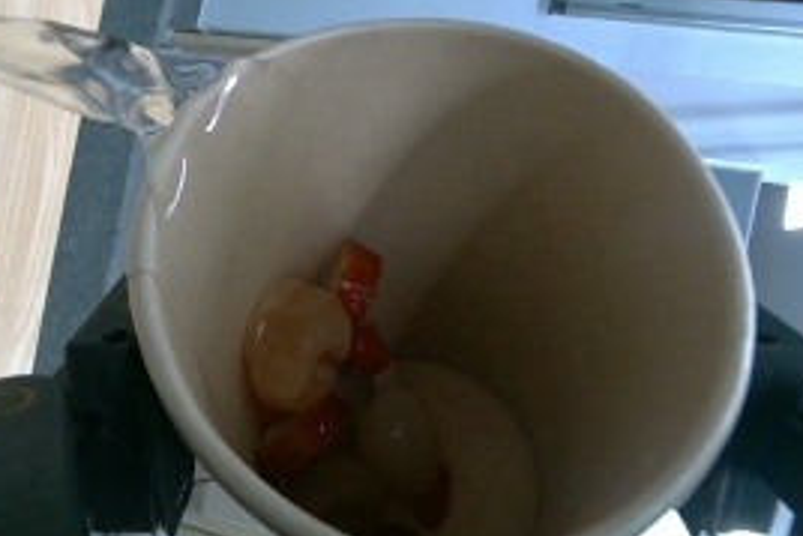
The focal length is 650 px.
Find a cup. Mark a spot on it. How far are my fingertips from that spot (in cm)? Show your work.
Where the fingertips would meet: pixel (403, 280), depth ≈ 11.2 cm
Cup: pixel (435, 139), depth ≈ 11.4 cm
Forward = object depth - fingertip depth = 11.4 - 11.2 = 0.2 cm
Right of the fingertips ≈ 0.6 cm
Down from the fingertips ≈ -2.4 cm
Distance = √(forward² + right² + down²) = √(0.2² + 0.6² + (-2.4)²) = 2.5 cm
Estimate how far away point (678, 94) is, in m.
1.454
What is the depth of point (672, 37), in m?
1.344
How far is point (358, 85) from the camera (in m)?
0.099
